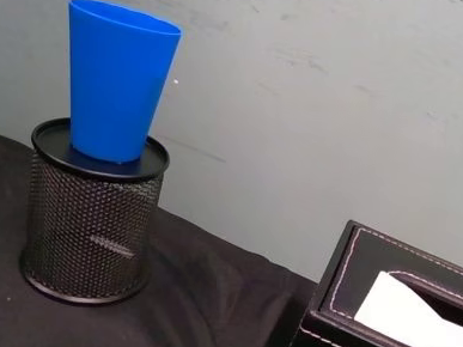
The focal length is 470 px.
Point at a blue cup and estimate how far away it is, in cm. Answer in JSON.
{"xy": [123, 48], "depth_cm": 24.9}
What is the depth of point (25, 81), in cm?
79.8
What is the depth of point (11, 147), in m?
0.460
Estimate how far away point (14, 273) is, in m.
0.315
